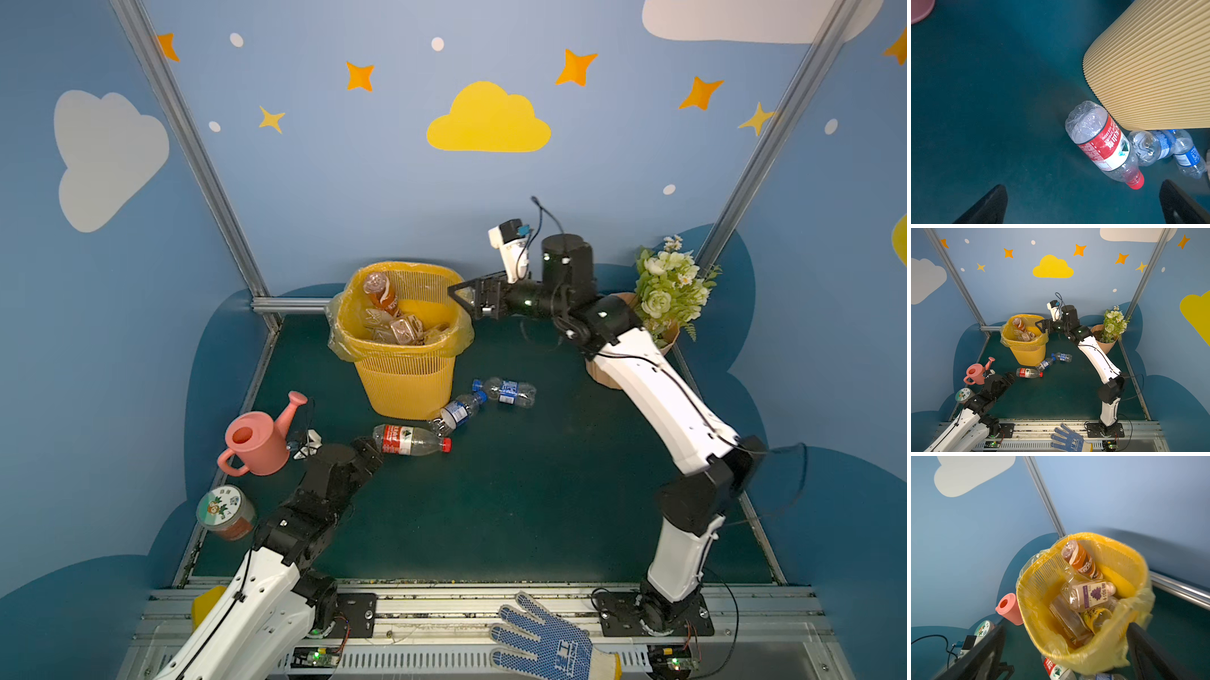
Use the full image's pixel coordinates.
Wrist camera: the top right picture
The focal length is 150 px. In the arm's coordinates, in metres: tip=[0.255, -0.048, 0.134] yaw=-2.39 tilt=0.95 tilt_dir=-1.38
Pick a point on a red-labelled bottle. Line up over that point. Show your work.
Red-labelled bottle: pixel (1104, 145)
Where the gripper would land: (1019, 171)
Offset right in the image ≈ 0.087 m
Offset up in the image ≈ 0.028 m
Image right, in the arm's axes = (cos(yaw), sin(yaw)) = (cos(-2.39), sin(-2.39)) = (-0.731, -0.683)
Image up, in the arm's axes = (-sin(yaw), cos(yaw)) = (0.683, -0.731)
Move = offset right · image right + offset up · image up = 0.087 · (-0.731, -0.683) + 0.028 · (0.683, -0.731) = (-0.044, -0.080) m
Goal = tip + move = (0.255, -0.048) + (-0.044, -0.080) = (0.211, -0.128) m
Length of the move = √((-0.044)² + (-0.080)²) = 0.091 m
Lined up before the move (within 0.02 m)? 0.091 ≥ 0.02, so no
